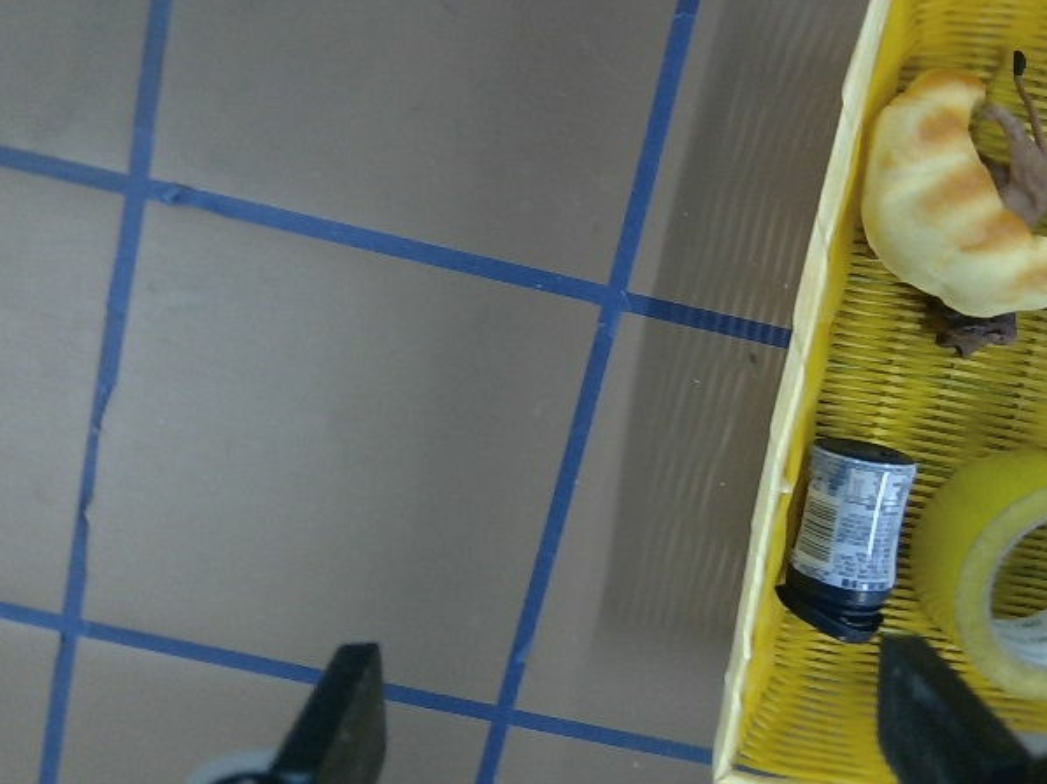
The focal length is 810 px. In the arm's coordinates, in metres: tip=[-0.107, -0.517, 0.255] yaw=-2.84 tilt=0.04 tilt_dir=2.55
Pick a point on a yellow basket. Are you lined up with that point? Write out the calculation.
Yellow basket: pixel (795, 467)
Where the gripper would land: (580, 412)
Offset right in the image: about 0.096 m
Offset up in the image: about -0.018 m
Image right, in the arm's axes = (cos(yaw), sin(yaw)) = (cos(-2.84), sin(-2.84)) = (-0.955, -0.297)
Image up, in the arm's axes = (-sin(yaw), cos(yaw)) = (0.297, -0.955)
Move = offset right * image right + offset up * image up = 0.096 * (-0.955, -0.297) + (-0.018) * (0.297, -0.955) = (-0.097, -0.011) m
Goal = tip + move = (-0.107, -0.517) + (-0.097, -0.011) = (-0.204, -0.528) m
Distance to move = sqrt((-0.097)^2 + (-0.011)^2) = 0.098 m
Lined up (within 0.02 m)? 0.098 >= 0.02, so no
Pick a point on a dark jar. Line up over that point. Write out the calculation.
Dark jar: pixel (847, 530)
Where the gripper would land: (580, 412)
Offset right in the image: about 0.119 m
Offset up in the image: about -0.048 m
Image right, in the arm's axes = (cos(yaw), sin(yaw)) = (cos(-2.84), sin(-2.84)) = (-0.955, -0.297)
Image up, in the arm's axes = (-sin(yaw), cos(yaw)) = (0.297, -0.955)
Move = offset right * image right + offset up * image up = 0.119 * (-0.955, -0.297) + (-0.048) * (0.297, -0.955) = (-0.128, 0.010) m
Goal = tip + move = (-0.107, -0.517) + (-0.128, 0.010) = (-0.235, -0.507) m
Distance to move = sqrt((-0.128)^2 + 0.010^2) = 0.128 m
Lined up already (within 0.02 m)? 0.128 >= 0.02, so no
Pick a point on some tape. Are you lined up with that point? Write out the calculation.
Tape: pixel (961, 555)
Where the gripper would land: (580, 412)
Offset right in the image: about 0.174 m
Offset up in the image: about -0.063 m
Image right, in the arm's axes = (cos(yaw), sin(yaw)) = (cos(-2.84), sin(-2.84)) = (-0.955, -0.297)
Image up, in the arm's axes = (-sin(yaw), cos(yaw)) = (0.297, -0.955)
Move = offset right * image right + offset up * image up = 0.174 * (-0.955, -0.297) + (-0.063) * (0.297, -0.955) = (-0.185, 0.008) m
Goal = tip + move = (-0.107, -0.517) + (-0.185, 0.008) = (-0.292, -0.509) m
Distance to move = sqrt((-0.185)^2 + 0.008^2) = 0.185 m
Lined up (within 0.02 m)? 0.185 >= 0.02, so no
